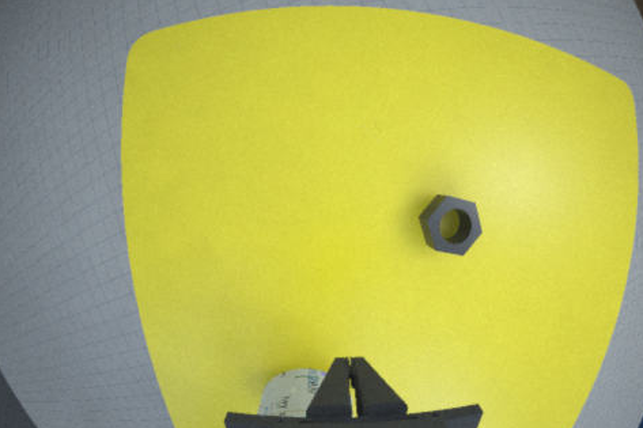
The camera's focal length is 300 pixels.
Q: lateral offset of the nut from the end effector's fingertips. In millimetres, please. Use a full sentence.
Centering the tool tip on the nut calls for a sideways translation of 73 millimeters to the right.

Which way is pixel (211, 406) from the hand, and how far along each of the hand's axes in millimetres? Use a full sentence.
Measured from the fingertips in the gripper frame, pixel (211, 406) lies 103 millimeters to the left, 89 millimeters down and 53 millimeters forward.

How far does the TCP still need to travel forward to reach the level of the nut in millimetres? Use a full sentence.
In the pointing direction, the distance still to close between the jaws and the nut is 48 millimeters.

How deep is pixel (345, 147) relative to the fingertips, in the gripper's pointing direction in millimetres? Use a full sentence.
The forward offset of pixel (345, 147) from the gripper's fingertips along the gripper's axis is 56 millimeters.

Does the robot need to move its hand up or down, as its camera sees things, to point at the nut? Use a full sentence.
In image space, the end effector points at the nut after moving up.

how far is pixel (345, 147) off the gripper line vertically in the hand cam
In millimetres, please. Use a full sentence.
The up/down move of the end effector in its own frame that lines it up with pixel (345, 147) is 103 millimeters up.

